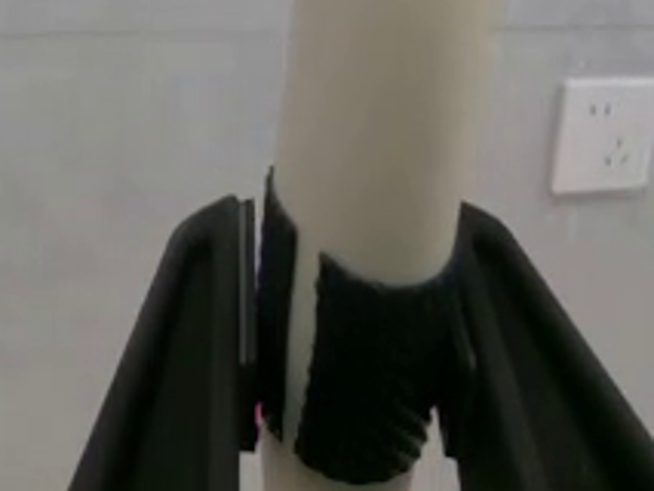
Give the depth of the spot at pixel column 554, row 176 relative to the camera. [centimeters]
approx. 75.8 cm
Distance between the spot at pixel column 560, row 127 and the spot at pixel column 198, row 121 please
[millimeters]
approx. 275 mm
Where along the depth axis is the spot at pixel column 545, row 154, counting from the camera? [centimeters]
approx. 74.8 cm
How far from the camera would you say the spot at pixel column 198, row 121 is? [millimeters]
approx. 633 mm
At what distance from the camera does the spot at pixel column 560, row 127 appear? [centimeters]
approx. 74.5 cm
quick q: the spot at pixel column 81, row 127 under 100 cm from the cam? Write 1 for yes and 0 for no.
1
